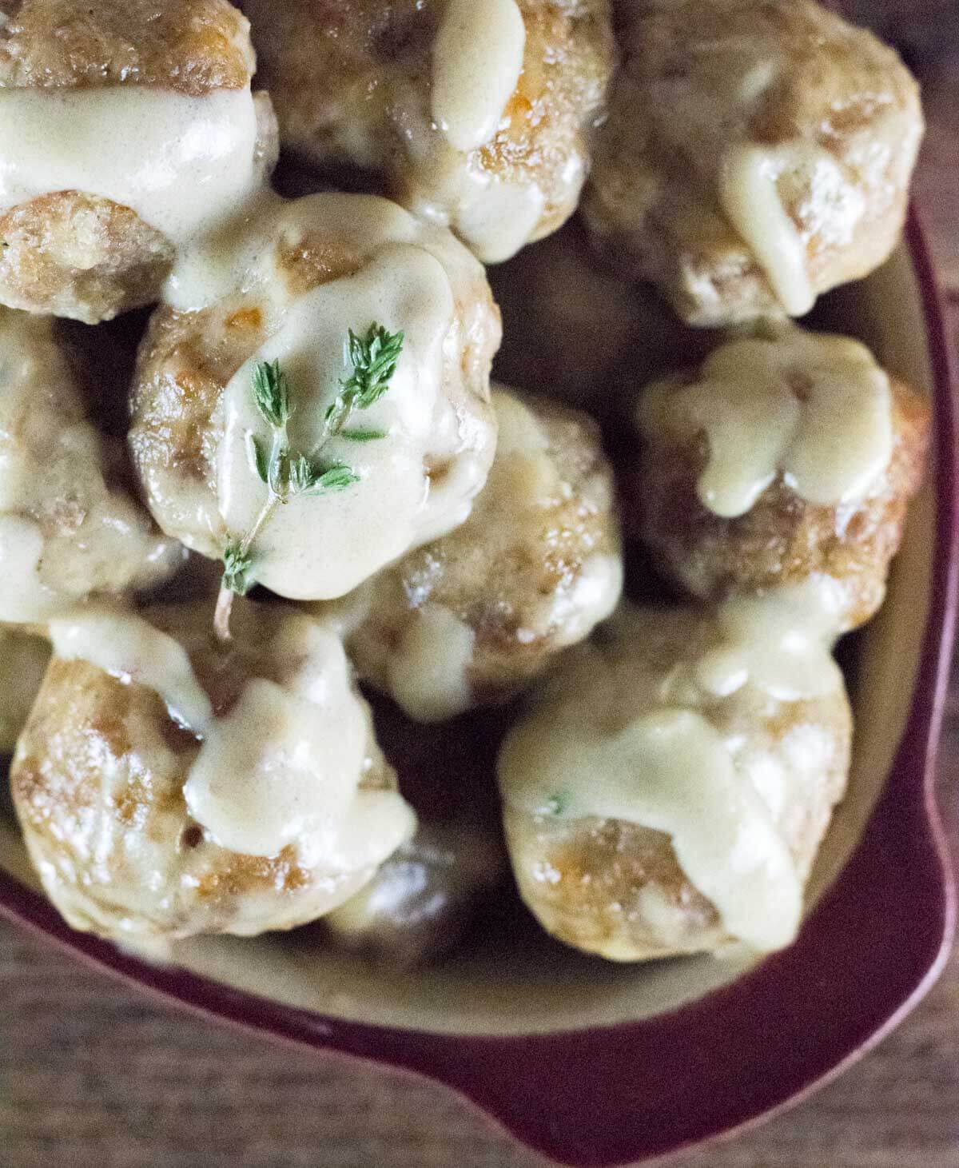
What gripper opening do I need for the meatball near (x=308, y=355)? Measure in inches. 1.5 inches
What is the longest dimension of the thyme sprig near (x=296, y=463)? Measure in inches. 1.4 inches
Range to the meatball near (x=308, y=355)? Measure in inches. 7.5 inches
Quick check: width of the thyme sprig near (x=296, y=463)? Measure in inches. 0.5 inches
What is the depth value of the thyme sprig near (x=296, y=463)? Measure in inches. 7.4 inches
